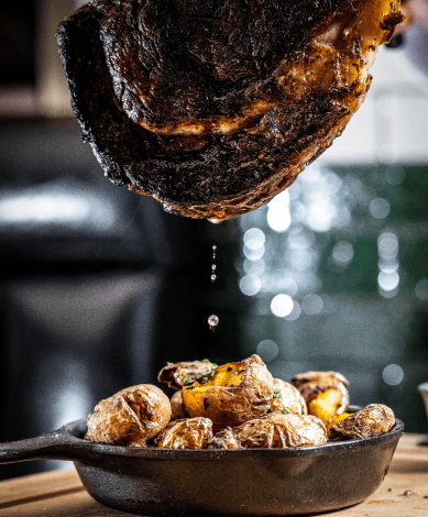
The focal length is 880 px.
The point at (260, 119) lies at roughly 0.447 m from the camera.
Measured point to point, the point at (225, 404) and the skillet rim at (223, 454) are 0.058 m apart.
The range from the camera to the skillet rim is 0.429 m.
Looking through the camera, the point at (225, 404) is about 0.485 m away.
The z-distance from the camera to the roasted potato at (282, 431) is 0.450 m.
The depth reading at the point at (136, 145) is 0.479 m.
